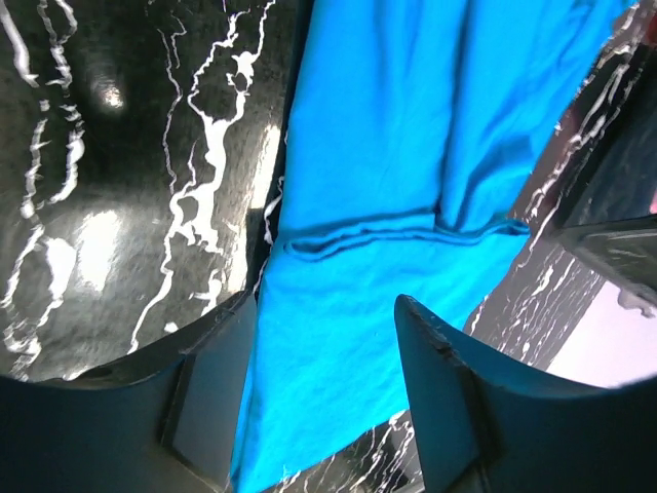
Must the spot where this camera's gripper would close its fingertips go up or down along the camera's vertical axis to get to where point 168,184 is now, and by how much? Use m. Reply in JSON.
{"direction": "up", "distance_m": 0.047}

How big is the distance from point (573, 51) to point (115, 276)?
312 millimetres

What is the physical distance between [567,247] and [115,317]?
1.061 feet

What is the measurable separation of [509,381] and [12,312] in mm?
179

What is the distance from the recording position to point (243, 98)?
16.7cm

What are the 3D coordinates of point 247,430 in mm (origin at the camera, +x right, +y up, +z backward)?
(-54, -119, -262)

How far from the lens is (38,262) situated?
0.501 ft

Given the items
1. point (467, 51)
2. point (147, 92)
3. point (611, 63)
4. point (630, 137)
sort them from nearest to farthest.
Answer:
point (147, 92) → point (467, 51) → point (611, 63) → point (630, 137)

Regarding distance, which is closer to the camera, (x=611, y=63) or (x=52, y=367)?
(x=52, y=367)

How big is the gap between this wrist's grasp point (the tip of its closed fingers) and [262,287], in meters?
0.07

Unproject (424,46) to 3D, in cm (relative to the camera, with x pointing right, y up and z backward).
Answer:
(4.6, 9.9, -19.2)

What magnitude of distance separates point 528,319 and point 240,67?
0.49 metres

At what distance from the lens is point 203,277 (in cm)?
20.0

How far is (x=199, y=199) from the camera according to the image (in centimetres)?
17.8

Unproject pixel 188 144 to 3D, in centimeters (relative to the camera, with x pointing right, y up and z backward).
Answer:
(-5.8, 4.3, -16.3)

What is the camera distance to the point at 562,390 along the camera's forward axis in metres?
0.06

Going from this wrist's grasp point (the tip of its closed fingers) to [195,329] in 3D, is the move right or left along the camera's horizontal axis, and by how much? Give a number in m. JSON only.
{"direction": "left", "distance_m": 0.033}

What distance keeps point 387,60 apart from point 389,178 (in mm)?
63

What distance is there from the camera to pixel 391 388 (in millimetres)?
330

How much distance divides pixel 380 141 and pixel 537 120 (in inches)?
5.87

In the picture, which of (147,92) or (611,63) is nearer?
(147,92)

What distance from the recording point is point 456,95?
22.1cm

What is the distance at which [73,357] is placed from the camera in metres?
0.18

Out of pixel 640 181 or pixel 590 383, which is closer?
pixel 640 181

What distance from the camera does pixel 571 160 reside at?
1.206 ft

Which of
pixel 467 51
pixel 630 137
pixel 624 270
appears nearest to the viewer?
pixel 467 51

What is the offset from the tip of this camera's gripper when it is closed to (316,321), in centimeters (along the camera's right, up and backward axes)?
(-0.6, -2.5, -9.6)
